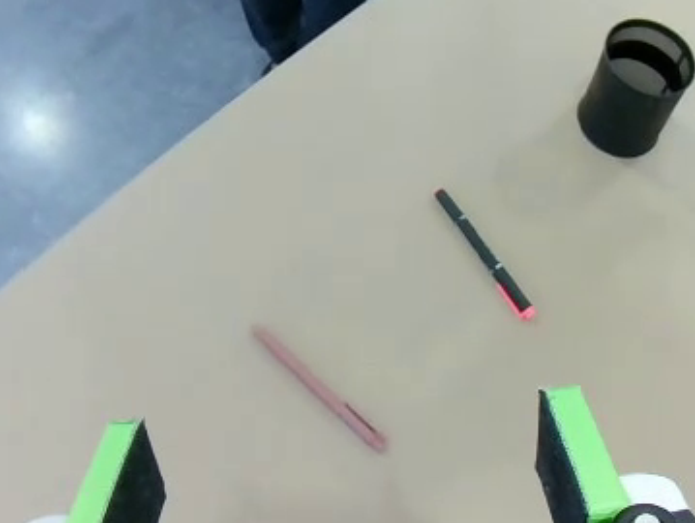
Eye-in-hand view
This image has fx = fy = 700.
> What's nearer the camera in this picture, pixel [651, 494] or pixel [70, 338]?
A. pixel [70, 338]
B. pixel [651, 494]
B. pixel [651, 494]
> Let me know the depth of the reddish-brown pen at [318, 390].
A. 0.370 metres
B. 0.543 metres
B. 0.543 metres
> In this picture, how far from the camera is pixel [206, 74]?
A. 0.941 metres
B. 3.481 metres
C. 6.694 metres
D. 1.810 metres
D. 1.810 metres
